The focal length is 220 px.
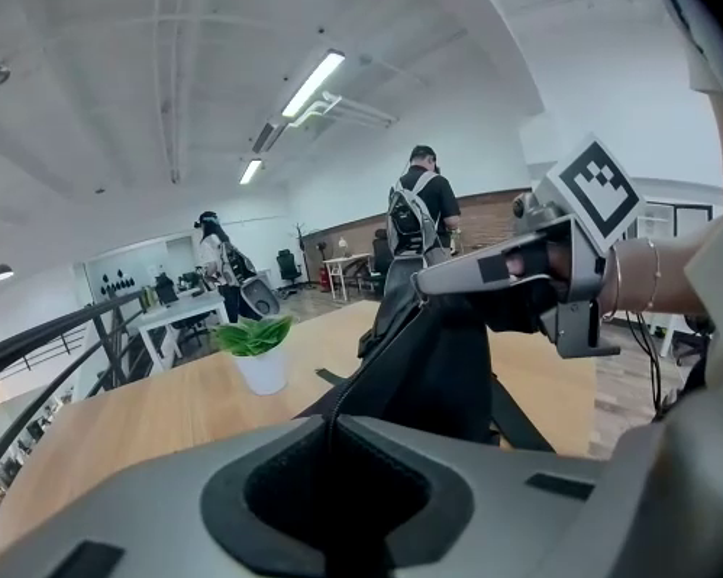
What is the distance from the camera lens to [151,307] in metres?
1.977

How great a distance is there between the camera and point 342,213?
13.951 feet

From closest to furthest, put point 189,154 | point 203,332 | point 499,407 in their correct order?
point 499,407 → point 203,332 → point 189,154

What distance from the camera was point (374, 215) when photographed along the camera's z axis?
374.8cm

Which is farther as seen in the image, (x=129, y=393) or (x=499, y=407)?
(x=129, y=393)

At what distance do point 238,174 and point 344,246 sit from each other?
11.700 feet

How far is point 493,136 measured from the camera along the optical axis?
2.189 metres

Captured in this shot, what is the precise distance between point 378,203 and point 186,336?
3782mm

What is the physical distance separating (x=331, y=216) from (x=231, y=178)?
9.575ft

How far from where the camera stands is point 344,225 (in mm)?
4312

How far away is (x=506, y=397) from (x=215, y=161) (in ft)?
18.443

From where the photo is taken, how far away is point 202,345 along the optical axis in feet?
8.190

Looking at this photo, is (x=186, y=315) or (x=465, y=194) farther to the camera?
(x=465, y=194)

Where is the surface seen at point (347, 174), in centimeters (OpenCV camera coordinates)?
(-22.2, -214.0, 389.0)

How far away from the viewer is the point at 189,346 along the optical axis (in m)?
2.478

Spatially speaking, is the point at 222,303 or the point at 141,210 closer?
the point at 222,303

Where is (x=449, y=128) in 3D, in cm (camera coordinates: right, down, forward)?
(118.4, -206.7, 248.7)

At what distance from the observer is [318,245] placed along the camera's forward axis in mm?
4697

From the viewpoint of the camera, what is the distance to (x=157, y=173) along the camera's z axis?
327.2cm

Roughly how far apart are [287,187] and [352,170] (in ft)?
7.824

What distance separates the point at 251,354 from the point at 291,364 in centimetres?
16.7

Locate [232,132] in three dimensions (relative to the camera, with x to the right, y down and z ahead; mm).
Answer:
(-2148, -2865, 3063)

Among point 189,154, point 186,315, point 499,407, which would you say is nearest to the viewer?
point 499,407
